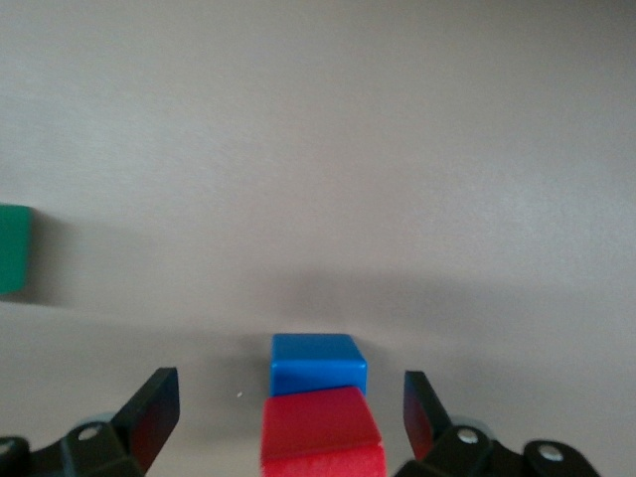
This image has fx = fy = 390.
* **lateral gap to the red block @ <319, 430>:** 1.0 centimetres to the right
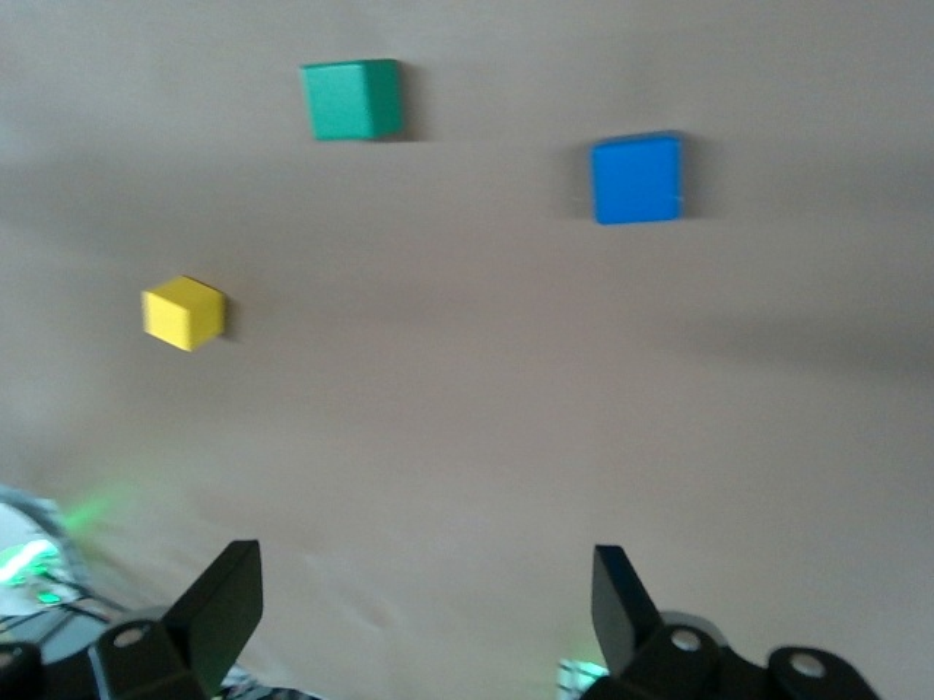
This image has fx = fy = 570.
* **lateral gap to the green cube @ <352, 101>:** 6.7 centimetres to the left
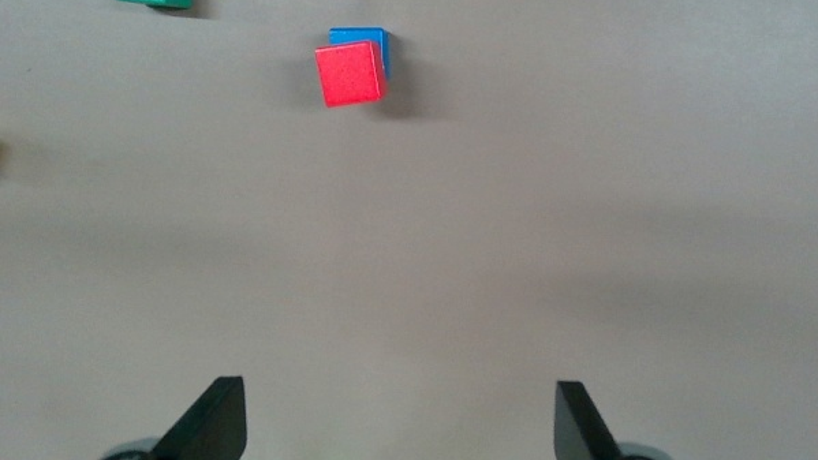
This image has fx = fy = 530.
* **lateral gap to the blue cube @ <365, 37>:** 5.5 centimetres to the left
